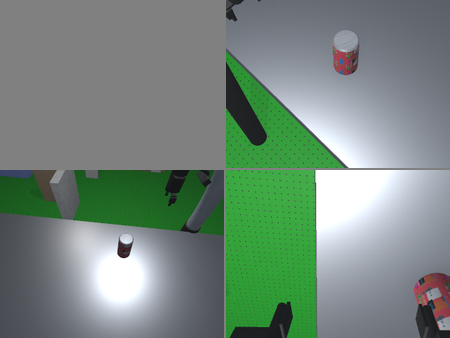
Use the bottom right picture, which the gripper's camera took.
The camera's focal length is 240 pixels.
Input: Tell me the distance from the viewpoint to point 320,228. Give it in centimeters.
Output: It's about 35.3cm away.
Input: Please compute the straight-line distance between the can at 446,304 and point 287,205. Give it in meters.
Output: Roughly 1.126m in a straight line.
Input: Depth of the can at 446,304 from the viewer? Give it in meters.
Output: 0.317m, roughly.
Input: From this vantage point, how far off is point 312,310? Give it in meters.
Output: Depth: 1.702m.
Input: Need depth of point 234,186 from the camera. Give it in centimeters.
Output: Maybe 127.7cm.
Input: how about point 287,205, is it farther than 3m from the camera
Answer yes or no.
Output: No
